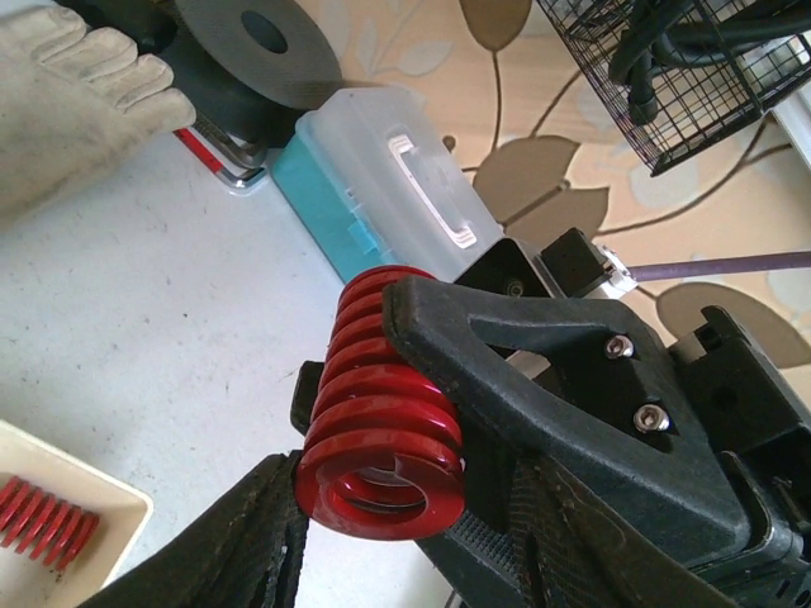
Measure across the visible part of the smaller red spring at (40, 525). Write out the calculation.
Physical size ~ 3.6 cm
Opposite edges: (28, 552), (55, 495)
Size in the image = sqrt((55 - 28)**2 + (552 - 495)**2) = 63 px
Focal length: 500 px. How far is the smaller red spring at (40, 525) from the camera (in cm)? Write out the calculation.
Depth = focal length * physical size / size in the image = 500 * 3.6 / 63 = 28.6 cm
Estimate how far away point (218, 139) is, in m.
0.48
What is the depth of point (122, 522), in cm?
26.2
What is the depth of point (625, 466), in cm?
9.7
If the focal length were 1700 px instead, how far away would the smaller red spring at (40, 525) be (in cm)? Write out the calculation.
Depth = focal length * physical size / size in the image = 1700 * 3.6 / 63 = 97.1 cm
